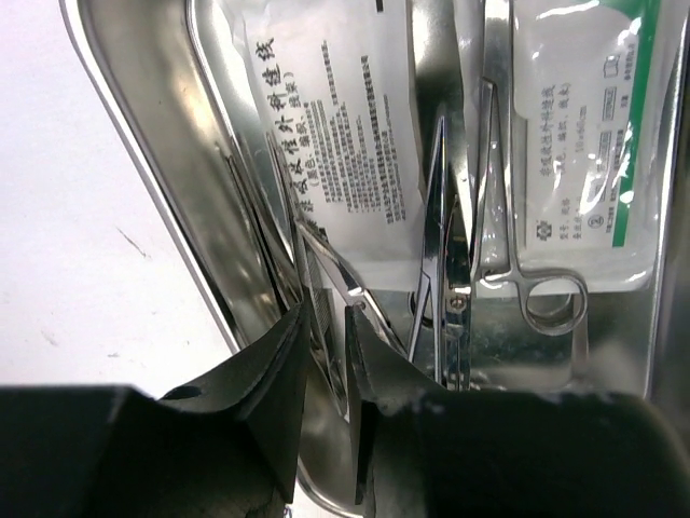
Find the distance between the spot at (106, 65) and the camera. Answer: 0.105 metres
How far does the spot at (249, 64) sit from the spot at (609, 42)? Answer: 0.104 metres
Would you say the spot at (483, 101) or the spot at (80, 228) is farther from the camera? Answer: The spot at (80, 228)
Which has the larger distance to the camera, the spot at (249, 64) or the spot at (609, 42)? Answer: The spot at (249, 64)
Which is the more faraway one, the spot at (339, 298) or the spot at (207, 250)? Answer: The spot at (339, 298)
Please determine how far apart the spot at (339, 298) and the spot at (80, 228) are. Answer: 0.128 metres
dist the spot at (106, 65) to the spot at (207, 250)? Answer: 0.061 metres
